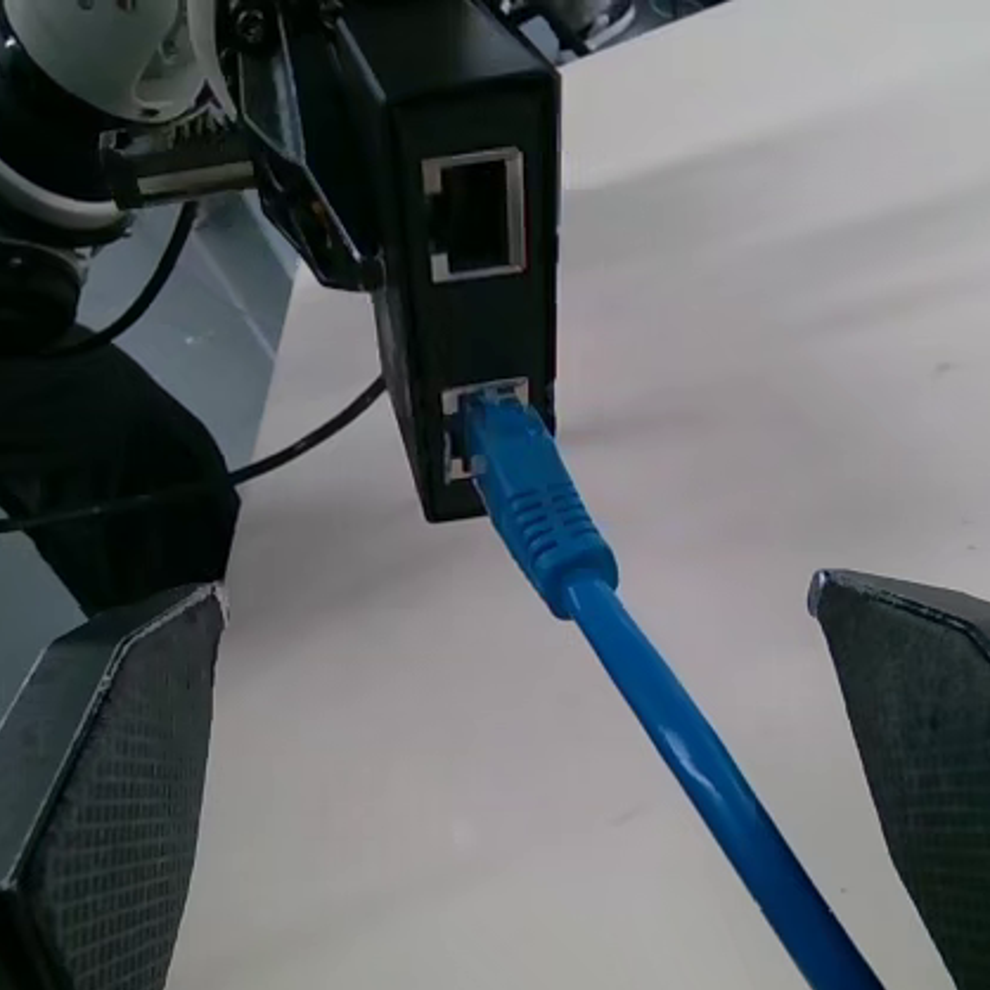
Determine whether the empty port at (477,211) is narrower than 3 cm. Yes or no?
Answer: Yes
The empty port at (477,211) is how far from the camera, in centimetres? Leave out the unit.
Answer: 11.8
